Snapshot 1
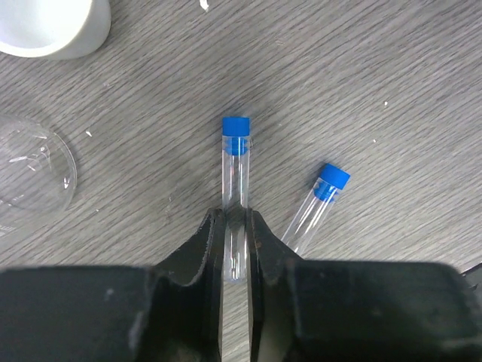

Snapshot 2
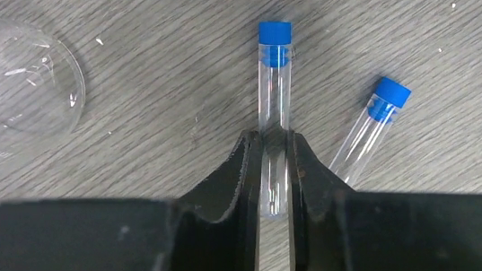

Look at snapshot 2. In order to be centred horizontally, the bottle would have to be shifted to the left.
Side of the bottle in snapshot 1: right.
